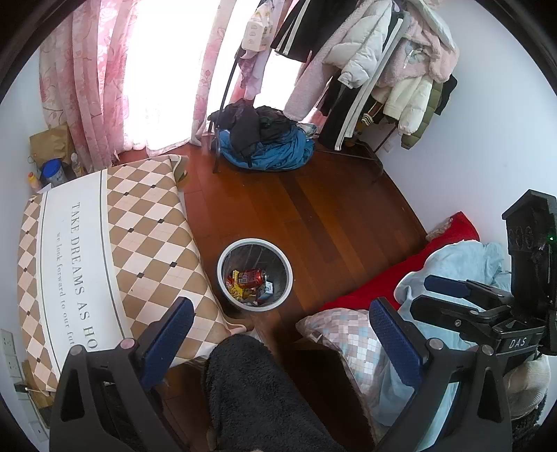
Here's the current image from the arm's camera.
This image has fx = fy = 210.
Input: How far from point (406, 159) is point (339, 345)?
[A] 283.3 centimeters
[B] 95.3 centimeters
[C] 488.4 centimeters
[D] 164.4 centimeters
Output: D
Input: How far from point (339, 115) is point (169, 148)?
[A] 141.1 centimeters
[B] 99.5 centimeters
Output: B
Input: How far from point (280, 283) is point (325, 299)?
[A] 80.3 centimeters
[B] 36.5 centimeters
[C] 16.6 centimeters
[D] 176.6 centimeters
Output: B
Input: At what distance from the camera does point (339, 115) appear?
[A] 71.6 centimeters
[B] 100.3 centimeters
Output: B
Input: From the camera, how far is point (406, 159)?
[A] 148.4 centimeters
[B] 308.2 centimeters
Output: A
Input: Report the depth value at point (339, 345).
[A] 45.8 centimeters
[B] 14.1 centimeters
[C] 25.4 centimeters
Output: A
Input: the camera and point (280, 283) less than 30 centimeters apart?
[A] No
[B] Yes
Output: A
